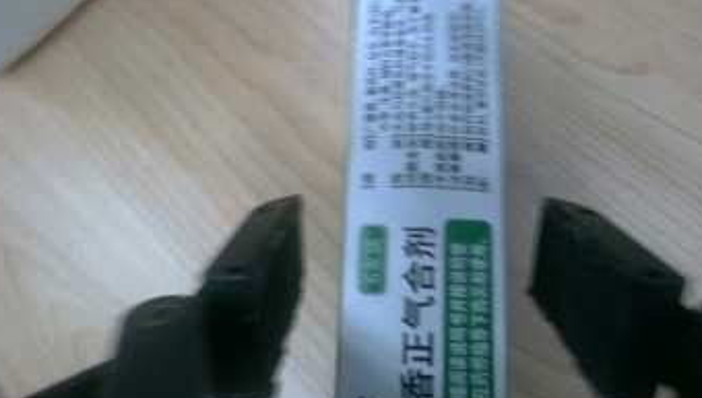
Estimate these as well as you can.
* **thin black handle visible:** No.
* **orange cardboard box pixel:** Not in frame.
